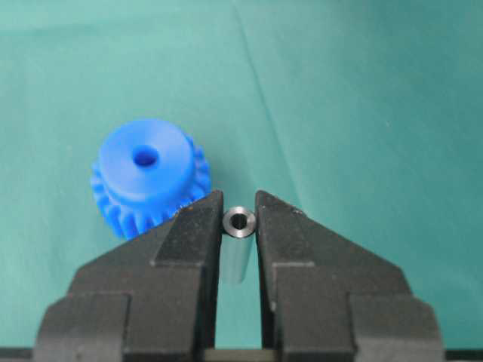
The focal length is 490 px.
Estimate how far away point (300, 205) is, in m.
0.29
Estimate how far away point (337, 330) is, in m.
0.08
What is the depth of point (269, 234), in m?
0.12
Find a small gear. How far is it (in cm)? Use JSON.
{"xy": [149, 170], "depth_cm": 25.2}
